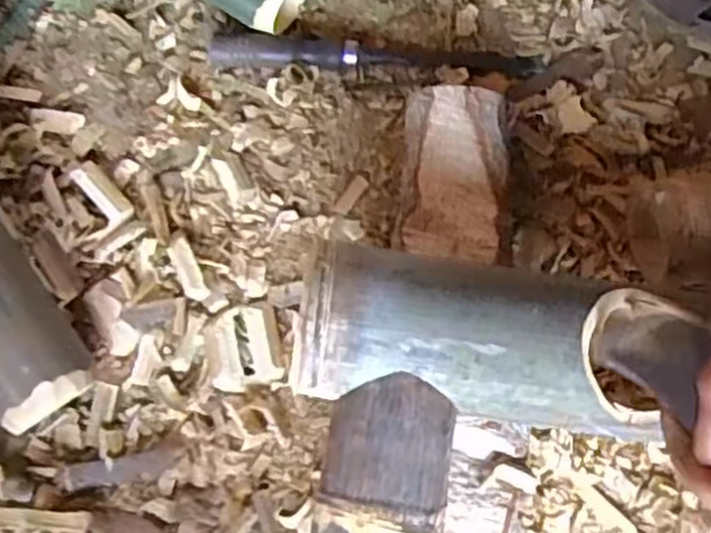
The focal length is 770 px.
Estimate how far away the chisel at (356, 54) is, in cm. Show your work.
Edge pixels: (207, 47), (545, 66)
Physical span ≈ 25.0 cm
Apparent span = √((545 − 207)² + (66 − 47)²) = 339 px
Distance = focal length × physical span / apparent span = 770 × 25.0 / 339 = 56.8 cm
